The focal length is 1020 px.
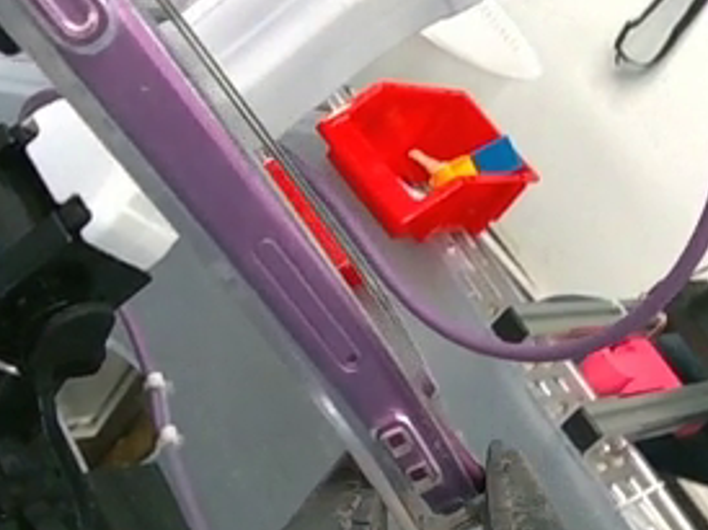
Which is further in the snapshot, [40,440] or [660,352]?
[660,352]

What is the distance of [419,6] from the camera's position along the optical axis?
410 mm

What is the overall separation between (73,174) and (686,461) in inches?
35.68

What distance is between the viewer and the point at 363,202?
0.870 metres

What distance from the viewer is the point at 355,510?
10.8 cm

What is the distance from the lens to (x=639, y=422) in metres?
0.841

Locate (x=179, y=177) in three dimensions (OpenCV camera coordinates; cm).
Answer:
(-1.8, -0.9, 10.8)

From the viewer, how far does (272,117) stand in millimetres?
422

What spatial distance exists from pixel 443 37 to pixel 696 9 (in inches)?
51.97

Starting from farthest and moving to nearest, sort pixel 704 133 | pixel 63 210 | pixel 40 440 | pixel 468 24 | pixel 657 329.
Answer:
1. pixel 704 133
2. pixel 468 24
3. pixel 657 329
4. pixel 40 440
5. pixel 63 210

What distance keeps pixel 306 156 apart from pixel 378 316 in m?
0.755

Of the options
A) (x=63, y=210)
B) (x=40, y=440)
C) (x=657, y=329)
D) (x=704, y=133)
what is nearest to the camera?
(x=63, y=210)

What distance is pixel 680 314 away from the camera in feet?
3.368

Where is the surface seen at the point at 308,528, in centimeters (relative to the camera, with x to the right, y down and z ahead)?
(-0.4, 2.7, 10.3)

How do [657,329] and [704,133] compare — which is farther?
[704,133]

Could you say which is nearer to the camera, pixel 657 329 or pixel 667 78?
pixel 657 329

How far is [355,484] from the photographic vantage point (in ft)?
0.385

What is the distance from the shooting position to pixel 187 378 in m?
0.612

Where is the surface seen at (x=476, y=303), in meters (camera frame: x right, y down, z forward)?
(0.107, 0.034, 0.865)

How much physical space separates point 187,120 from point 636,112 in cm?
227.5

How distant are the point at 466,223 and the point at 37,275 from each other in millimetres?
556

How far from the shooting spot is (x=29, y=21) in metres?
0.098

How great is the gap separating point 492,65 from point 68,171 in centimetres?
79.0
